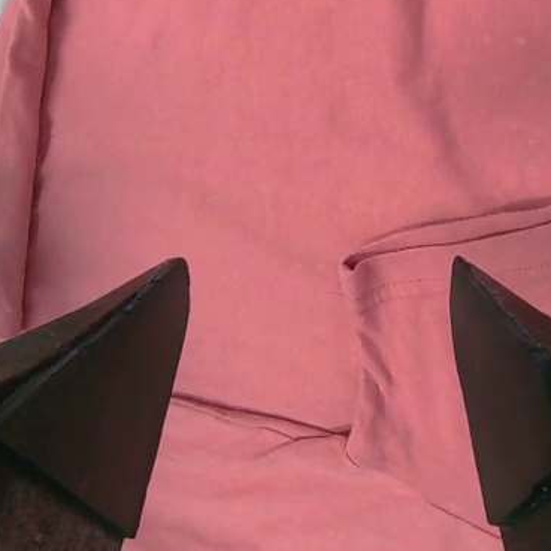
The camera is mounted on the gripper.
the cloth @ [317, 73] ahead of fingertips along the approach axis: 4.4 in
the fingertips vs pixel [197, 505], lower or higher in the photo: higher
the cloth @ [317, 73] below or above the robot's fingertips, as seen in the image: above
